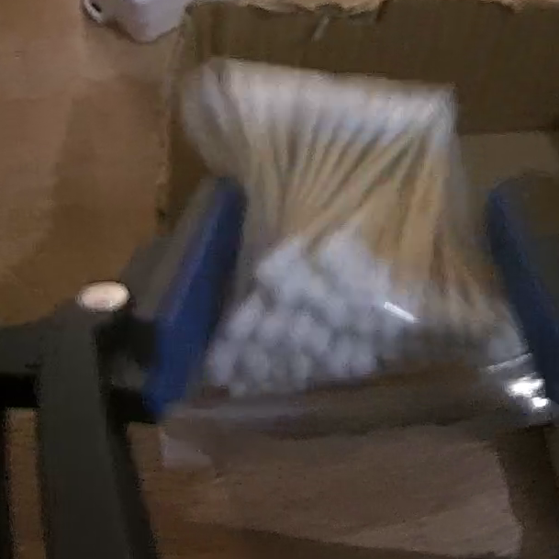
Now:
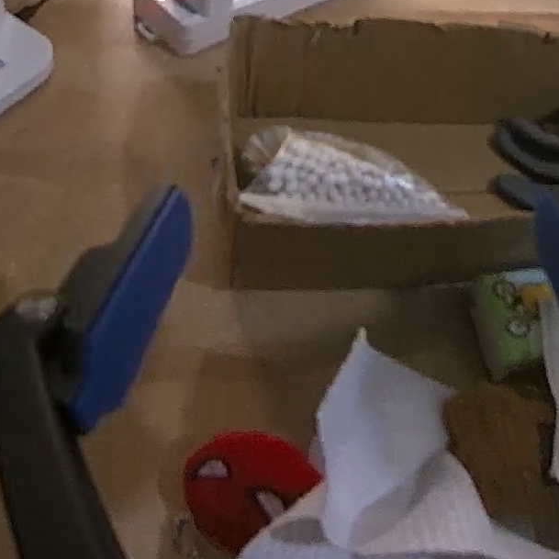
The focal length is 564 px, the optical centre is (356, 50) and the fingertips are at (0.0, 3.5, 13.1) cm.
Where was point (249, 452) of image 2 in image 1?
out of view
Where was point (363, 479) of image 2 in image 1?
out of view
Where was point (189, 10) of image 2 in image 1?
out of view
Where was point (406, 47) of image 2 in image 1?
[462, 37]
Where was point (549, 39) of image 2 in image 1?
out of view
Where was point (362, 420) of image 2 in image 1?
out of view
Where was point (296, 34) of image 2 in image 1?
[289, 24]
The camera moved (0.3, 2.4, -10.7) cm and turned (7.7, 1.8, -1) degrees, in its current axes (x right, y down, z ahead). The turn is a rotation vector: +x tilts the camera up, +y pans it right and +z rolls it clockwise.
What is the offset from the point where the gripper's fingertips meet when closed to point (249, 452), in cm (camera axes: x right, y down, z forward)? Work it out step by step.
Match in image 1: out of view, so can't triangulate
Depth by eye ≈ 15.1 cm
Right of the camera ≈ -3.6 cm
Down from the camera ≈ 13.5 cm
From the fingertips = (right, down, depth) − fingertips = (-3.6, 13.5, 15.1) − (0.0, 3.5, 13.1) = (-3.6, 10.0, 2.0) cm
Would closing now pinch that exact spot? no
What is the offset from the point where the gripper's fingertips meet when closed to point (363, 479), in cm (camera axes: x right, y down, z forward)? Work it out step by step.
Match in image 1: out of view, so can't triangulate
Depth by eye ≈ 13.2 cm
Right of the camera ≈ 0.2 cm
Down from the camera ≈ 12.8 cm
From the fingertips = (right, down, depth) − fingertips = (0.2, 12.8, 13.2) − (0.0, 3.5, 13.1) = (0.2, 9.3, 0.1) cm
Would closing now pinch that exact spot? no
